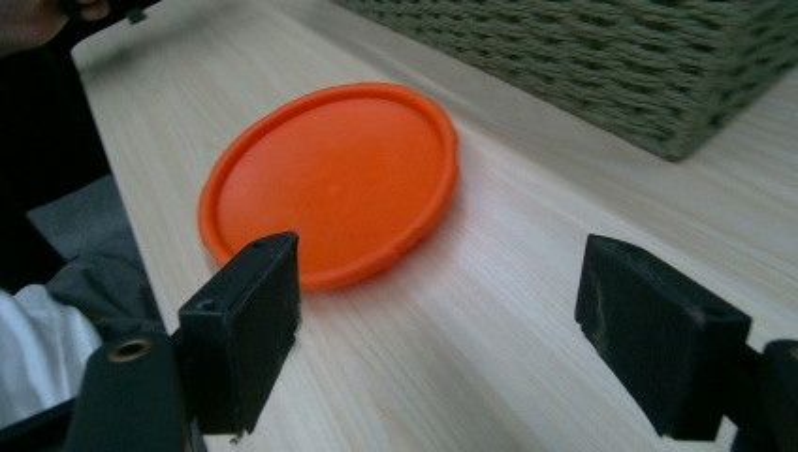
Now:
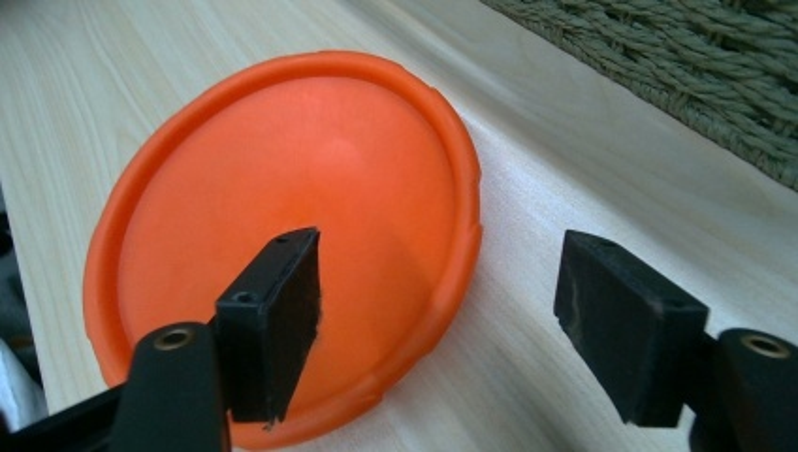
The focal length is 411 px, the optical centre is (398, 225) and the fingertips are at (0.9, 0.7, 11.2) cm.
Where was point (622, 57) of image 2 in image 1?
[544, 83]
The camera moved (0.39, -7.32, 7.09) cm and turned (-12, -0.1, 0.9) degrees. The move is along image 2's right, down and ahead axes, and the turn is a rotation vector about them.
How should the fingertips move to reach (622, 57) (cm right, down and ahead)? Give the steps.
Match in image 1: (544, 83)
Lens distortion: small
Without the rotation = (544, 83) rotated by (12, 0.1, -0.9) degrees = (557, -25)
Shift in y = -25 - 57 = -82 px
Pixels from centre = -25 - 225 = -250 px
Depth = (focal length * move down - pixels from centre * move ahead) / shift = (411 * (-7.32) - (-250) * 7.09) / (-82) = (-3008.52 - (-1772.5)) / (-82) = -1236.02 / (-82) = 15.1 cm
Right of the camera = (x - centre x) * depth / focal length = (622 - 398) * 15.1 / 411 = 8.2 cm
Down from the camera = (y - centre y) * depth / focal length = (57 - 225) * 15.1 / 411 = -6.2 cm
From the fingertips = (right, down, depth) - fingertips = (8.2, -6.2, 15.1) - (0.9, 0.7, 11.2) = (7.3, -6.9, 3.9) cm
Between the fingers? no
